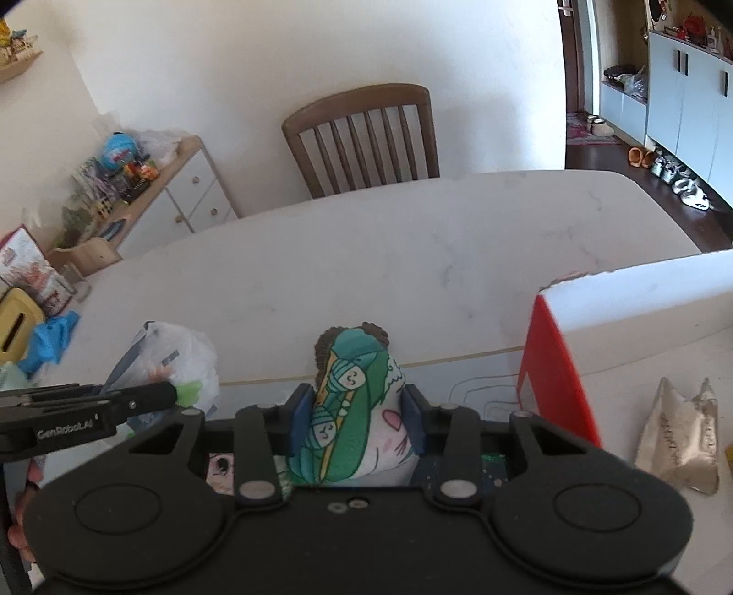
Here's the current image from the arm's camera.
[request] Which is the far one, pixel (91,472) or pixel (394,236)?
(1) pixel (91,472)
(2) pixel (394,236)
[reply] 2
[request] How far does pixel (392,142) lie from the point of view of this shot?
(1) 99.0 centimeters
(2) 519.6 centimeters
(3) 172.0 centimeters
(4) 299.0 centimeters
[reply] 1
[request] Camera distance of pixel (535,403)?
(1) 18.8 centimeters
(2) 11.8 centimeters
[reply] 1
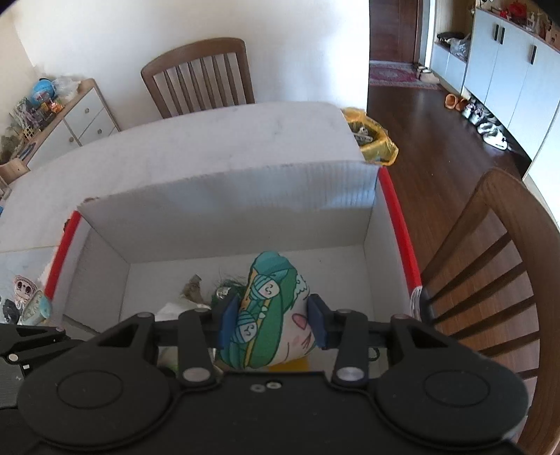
[request] Which is the far one, pixel (391,126) or pixel (266,107)?
(1) pixel (391,126)
(2) pixel (266,107)
[reply] 1
[request] How far does pixel (433,168) lie from the point of view of this shot?
(1) 276.9 centimeters
(2) 61.9 centimeters
(3) 585.6 centimeters
(4) 130.9 centimeters
[reply] 4
[request] Camera distance of pixel (133,112)?
(1) 221.8 centimeters
(2) 108.1 centimeters
(3) 317.8 centimeters
(4) 154.8 centimeters
[reply] 2
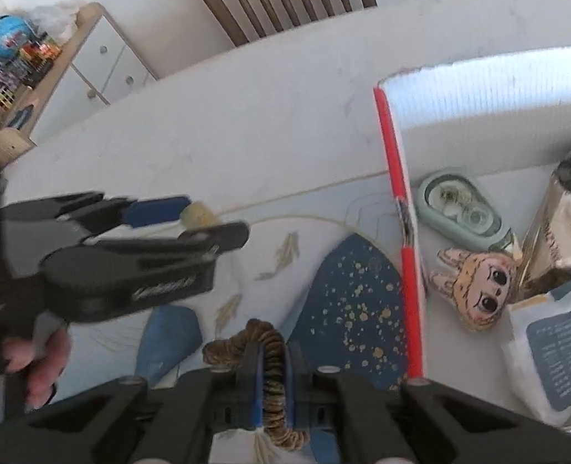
[request] Which is the far one, pixel (553,361) or pixel (238,182)?
(1) pixel (553,361)
(2) pixel (238,182)
[reply] 2
[request] How far does pixel (25,34) lie from the point of view of this shot?
(1) 44.5 centimeters
(2) 213.6 centimeters
(3) 97.5 centimeters
[reply] 3
[request] Camera distance of pixel (331,231)?
(1) 33.9 centimeters
(2) 17.7 centimeters
[reply] 1
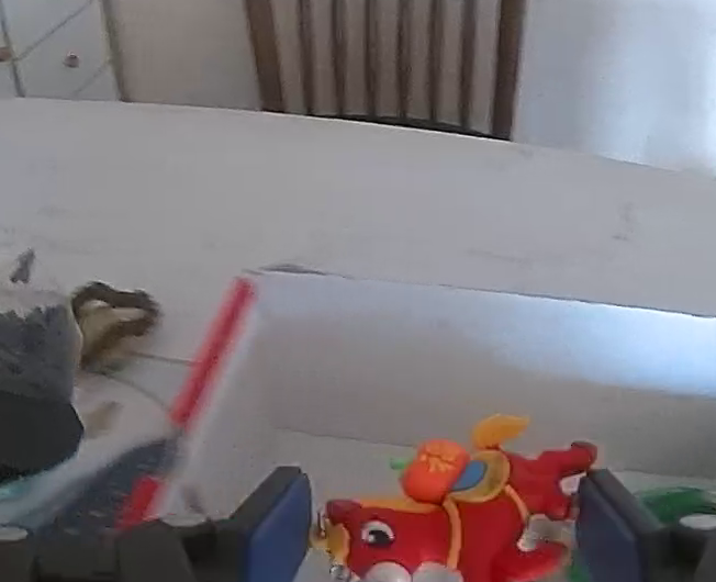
[request] Which is the far one, pixel (319,342) or pixel (349,134)?
(1) pixel (319,342)
(2) pixel (349,134)
[reply] 2
[request] How far does pixel (421,246) lie from the point of view of this shot?
(1) 57.1 centimeters
(2) 103.2 centimeters
[reply] 1
[request] Camera distance of pixel (109,429)?
(1) 45.7 centimeters
(2) 32.2 centimeters
[reply] 1
